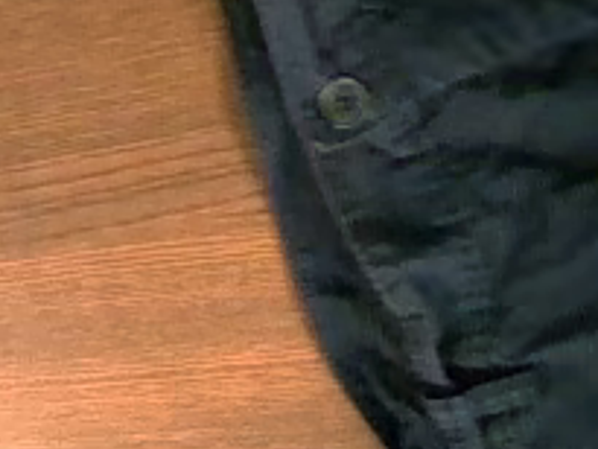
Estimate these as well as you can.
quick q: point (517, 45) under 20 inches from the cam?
yes
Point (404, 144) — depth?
14.2 inches
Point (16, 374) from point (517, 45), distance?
9.0 inches
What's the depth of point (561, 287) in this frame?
14.6 inches
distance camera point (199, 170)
14.4 inches
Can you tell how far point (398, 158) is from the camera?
14.2 inches
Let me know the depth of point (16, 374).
14.9 inches
